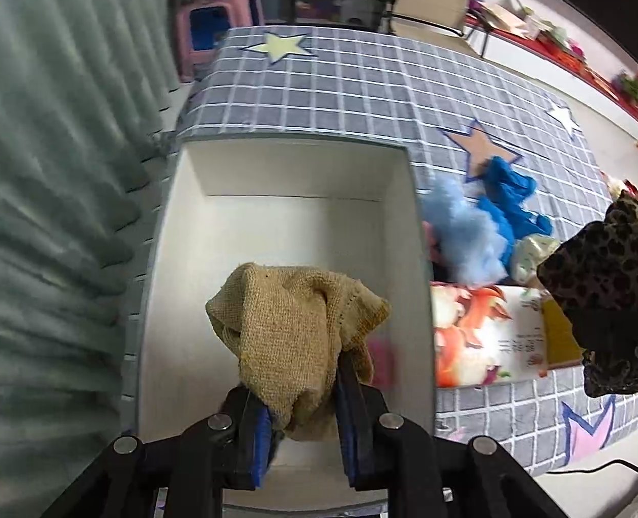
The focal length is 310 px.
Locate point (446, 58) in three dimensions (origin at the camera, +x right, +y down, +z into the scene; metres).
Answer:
(0.252, -0.398, 0.485)

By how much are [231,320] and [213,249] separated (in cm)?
22.5

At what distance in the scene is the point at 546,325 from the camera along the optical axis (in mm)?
247

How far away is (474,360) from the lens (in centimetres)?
22.6

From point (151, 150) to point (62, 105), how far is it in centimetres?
50.3

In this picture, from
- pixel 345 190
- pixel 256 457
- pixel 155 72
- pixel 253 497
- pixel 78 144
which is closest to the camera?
pixel 256 457

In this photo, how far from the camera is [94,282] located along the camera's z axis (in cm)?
68.1

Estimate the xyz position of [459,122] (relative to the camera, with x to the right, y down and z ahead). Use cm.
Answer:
(22.1, -21.7, 42.4)

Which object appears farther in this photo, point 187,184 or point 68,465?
point 68,465

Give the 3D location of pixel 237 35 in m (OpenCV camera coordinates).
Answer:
(-0.143, -0.420, 0.460)

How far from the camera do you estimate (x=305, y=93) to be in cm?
40.8

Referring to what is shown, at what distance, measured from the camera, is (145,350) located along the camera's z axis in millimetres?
181

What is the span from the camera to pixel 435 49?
490mm

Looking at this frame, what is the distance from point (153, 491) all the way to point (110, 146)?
943mm

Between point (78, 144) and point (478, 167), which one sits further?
point (78, 144)

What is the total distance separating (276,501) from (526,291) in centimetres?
28.5

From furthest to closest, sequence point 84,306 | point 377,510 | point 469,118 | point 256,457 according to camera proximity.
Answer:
point 84,306, point 469,118, point 377,510, point 256,457

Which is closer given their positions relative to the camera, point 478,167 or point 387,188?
point 387,188

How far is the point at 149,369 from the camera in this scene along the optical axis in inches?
7.25

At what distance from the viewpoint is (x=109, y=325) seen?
2.435ft

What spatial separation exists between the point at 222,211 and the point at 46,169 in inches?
19.62

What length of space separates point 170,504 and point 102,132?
3.036 ft

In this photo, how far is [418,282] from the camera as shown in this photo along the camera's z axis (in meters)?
0.230
